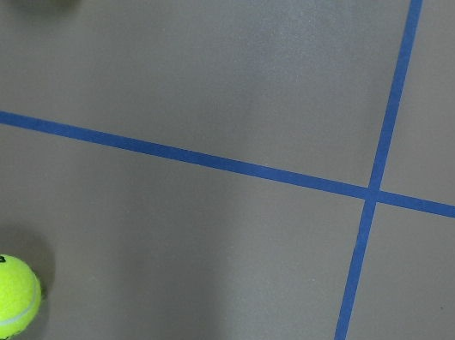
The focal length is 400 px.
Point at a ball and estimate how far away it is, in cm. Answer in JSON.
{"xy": [20, 284], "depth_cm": 29.0}
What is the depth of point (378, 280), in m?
0.344
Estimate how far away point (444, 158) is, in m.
0.339
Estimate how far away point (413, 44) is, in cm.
33.2
